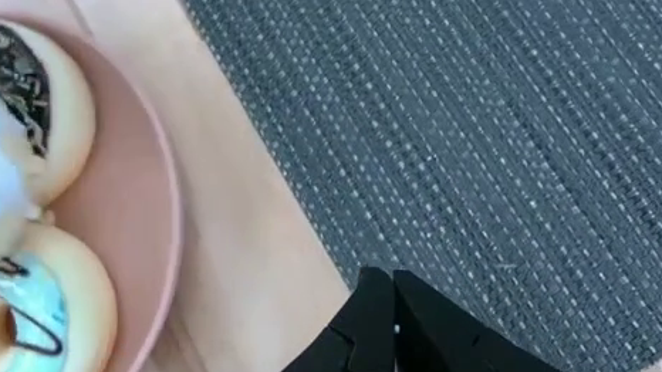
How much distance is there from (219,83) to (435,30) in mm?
99

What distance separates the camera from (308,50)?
0.693ft

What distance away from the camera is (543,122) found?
0.19 meters

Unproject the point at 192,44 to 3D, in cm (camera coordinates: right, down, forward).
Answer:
(-6.4, -6.5, 22.1)

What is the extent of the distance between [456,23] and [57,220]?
0.641ft

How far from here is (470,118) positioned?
0.19 m

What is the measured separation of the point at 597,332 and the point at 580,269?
0.03 meters

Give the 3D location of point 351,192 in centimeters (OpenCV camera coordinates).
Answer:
(0.9, 0.3, 19.7)

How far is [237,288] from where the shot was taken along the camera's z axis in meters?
0.20

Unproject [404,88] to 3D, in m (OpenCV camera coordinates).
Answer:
(0.032, -0.042, 0.201)

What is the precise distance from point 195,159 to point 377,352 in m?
0.16

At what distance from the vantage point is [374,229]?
193 millimetres

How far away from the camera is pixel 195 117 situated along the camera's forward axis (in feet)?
0.70

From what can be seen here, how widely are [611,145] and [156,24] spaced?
0.21 metres

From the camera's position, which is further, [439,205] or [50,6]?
[50,6]

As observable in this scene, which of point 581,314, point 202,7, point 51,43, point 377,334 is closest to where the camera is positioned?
point 377,334

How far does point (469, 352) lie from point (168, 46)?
0.20 m

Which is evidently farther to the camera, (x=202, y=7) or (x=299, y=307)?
(x=202, y=7)

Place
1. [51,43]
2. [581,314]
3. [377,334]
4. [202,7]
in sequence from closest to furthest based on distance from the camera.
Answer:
[377,334]
[581,314]
[51,43]
[202,7]

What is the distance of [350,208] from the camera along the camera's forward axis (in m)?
0.20

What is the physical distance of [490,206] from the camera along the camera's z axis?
0.612ft

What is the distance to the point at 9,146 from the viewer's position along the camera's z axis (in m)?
0.16

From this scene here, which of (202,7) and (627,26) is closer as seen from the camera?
(627,26)
